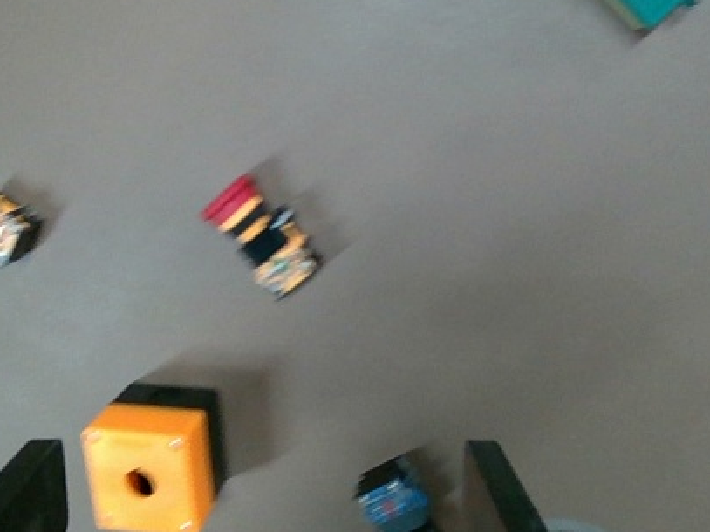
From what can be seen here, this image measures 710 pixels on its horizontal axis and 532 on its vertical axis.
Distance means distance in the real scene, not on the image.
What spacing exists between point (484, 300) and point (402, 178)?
3.62 inches

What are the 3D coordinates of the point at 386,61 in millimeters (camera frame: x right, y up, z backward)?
(18, 119, -389)

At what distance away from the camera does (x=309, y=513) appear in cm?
50.1

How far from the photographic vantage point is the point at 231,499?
51.0 centimetres

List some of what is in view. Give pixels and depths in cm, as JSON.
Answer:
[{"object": "cube", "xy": [149, 464], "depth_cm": 43.3}, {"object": "red-capped button", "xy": [407, 520], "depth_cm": 45.4}]

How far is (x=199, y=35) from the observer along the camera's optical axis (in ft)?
1.32

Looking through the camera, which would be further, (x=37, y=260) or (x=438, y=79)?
(x=37, y=260)

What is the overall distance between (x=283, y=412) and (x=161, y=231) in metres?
0.15

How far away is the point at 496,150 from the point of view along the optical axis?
39.6 cm

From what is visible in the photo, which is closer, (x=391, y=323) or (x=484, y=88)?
(x=484, y=88)

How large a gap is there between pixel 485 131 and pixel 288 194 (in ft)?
0.41

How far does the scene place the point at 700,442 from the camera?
433 millimetres

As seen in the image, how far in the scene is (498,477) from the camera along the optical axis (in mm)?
135

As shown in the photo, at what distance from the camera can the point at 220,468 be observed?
489 millimetres

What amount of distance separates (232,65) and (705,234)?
0.961 ft

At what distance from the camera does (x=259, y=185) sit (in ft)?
1.40

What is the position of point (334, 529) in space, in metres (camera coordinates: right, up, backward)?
(-0.016, -0.192, -0.502)

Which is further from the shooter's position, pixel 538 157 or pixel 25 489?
pixel 538 157
